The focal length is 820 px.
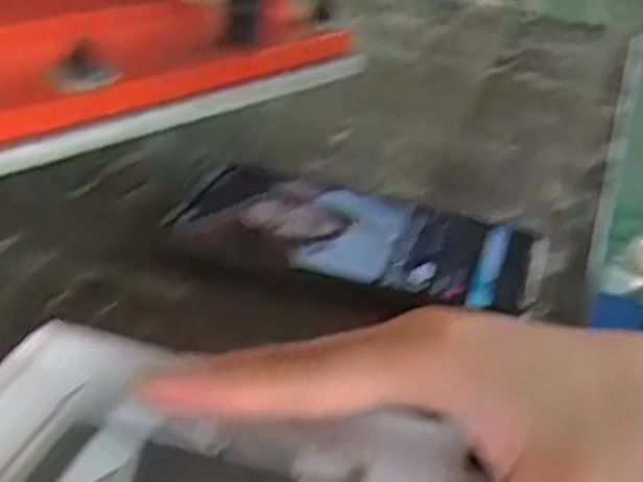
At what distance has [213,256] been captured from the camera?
14.51 inches

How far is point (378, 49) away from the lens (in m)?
0.630

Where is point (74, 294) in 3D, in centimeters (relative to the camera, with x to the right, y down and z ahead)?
(-10.2, 2.2, 34.5)

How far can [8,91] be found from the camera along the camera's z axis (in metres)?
0.354

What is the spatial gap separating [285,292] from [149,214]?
0.309 feet

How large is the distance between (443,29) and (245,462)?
0.501 m

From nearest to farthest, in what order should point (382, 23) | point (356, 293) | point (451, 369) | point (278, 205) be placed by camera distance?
point (451, 369)
point (356, 293)
point (278, 205)
point (382, 23)

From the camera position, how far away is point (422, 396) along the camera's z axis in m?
0.237

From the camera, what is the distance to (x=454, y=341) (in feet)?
0.790

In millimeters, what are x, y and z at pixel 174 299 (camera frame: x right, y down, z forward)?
(-62, 25, 350)

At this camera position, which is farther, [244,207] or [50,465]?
[244,207]

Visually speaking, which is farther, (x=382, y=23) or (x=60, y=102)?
(x=382, y=23)

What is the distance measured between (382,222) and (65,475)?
0.187 meters

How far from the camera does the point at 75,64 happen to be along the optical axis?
363 millimetres

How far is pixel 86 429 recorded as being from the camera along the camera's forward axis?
9.99 inches

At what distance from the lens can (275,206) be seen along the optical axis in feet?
1.289

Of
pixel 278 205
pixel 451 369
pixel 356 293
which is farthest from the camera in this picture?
pixel 278 205

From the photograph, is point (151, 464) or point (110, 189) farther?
point (110, 189)

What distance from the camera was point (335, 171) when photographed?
1.524 feet

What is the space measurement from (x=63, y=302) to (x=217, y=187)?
9.7 cm

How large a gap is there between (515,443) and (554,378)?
2.6cm

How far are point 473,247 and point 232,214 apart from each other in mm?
115

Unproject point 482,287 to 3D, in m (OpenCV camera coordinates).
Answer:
(0.068, 0.020, 0.344)
